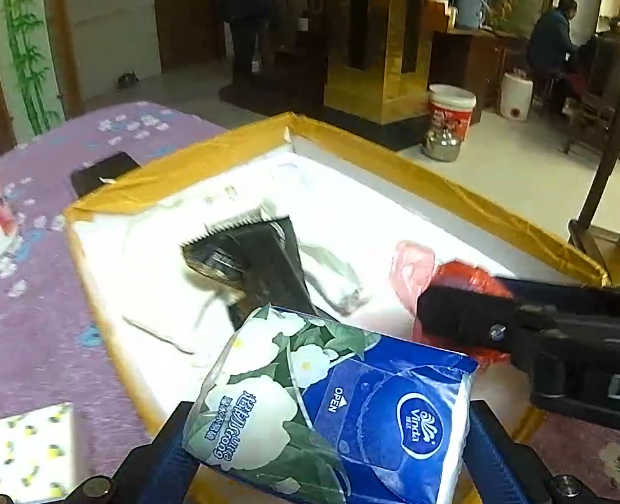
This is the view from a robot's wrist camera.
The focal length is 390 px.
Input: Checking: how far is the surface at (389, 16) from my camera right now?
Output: Maybe 1.68 m.
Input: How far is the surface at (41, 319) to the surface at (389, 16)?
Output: Around 1.99 m, point to point.
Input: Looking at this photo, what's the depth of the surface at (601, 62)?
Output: It's 1.94 m away.
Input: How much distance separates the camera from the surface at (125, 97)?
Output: I'd say 3.53 m.
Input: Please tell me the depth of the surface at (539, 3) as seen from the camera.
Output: It's about 2.95 m away.
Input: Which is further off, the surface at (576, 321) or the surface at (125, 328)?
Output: Farther: the surface at (125, 328)
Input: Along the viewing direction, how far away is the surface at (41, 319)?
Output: That's 0.23 m.
